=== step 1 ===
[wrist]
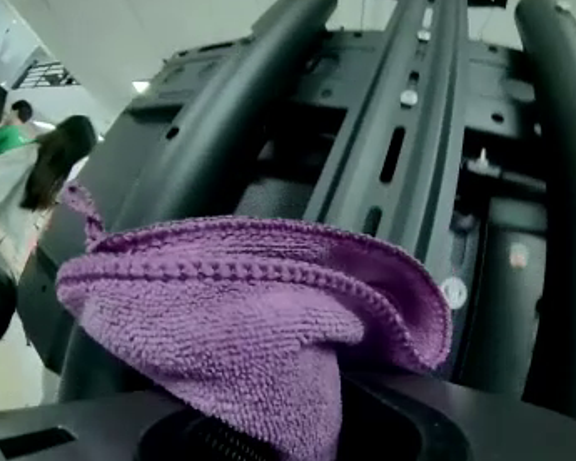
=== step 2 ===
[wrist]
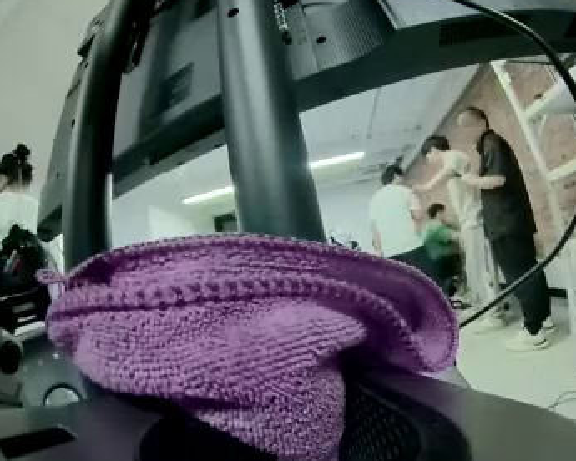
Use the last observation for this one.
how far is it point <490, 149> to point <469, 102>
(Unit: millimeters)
1918
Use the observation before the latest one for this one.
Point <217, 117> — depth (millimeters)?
136
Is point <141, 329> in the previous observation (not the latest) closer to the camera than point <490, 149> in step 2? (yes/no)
yes
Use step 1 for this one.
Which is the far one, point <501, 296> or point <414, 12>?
point <414, 12>
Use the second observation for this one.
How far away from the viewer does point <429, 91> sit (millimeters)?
2951
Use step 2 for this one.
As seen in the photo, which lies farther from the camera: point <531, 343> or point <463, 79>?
point <463, 79>
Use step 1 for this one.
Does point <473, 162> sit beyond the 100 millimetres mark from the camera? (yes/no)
yes
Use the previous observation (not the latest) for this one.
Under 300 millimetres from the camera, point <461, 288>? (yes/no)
yes
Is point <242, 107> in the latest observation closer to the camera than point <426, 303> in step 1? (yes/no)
no
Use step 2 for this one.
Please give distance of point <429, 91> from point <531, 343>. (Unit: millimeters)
3319
